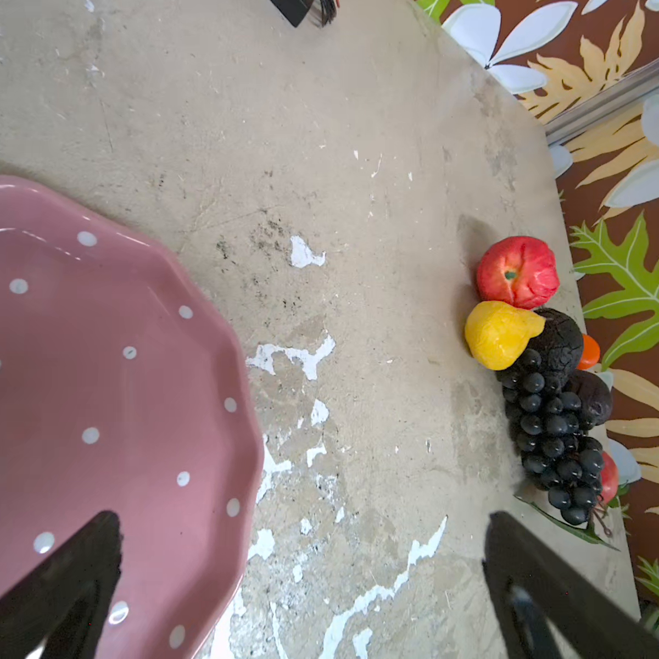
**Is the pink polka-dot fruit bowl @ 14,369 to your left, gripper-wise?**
yes

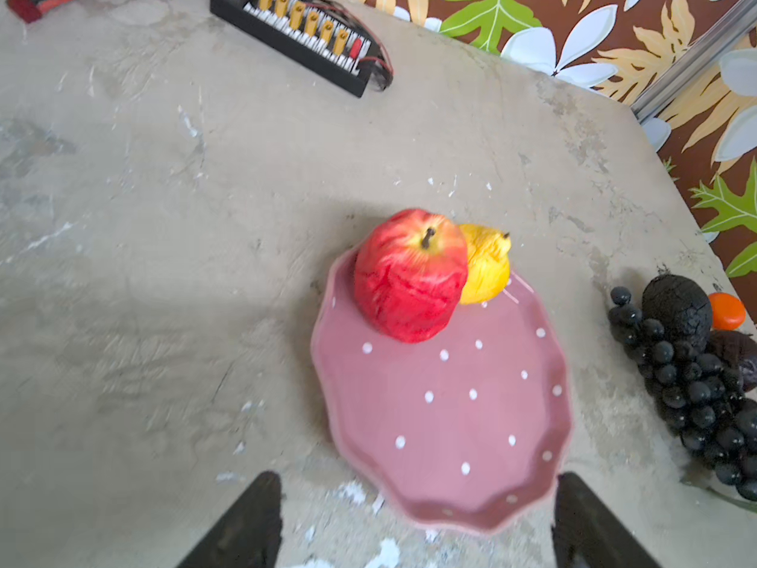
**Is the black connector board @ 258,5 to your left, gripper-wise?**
yes

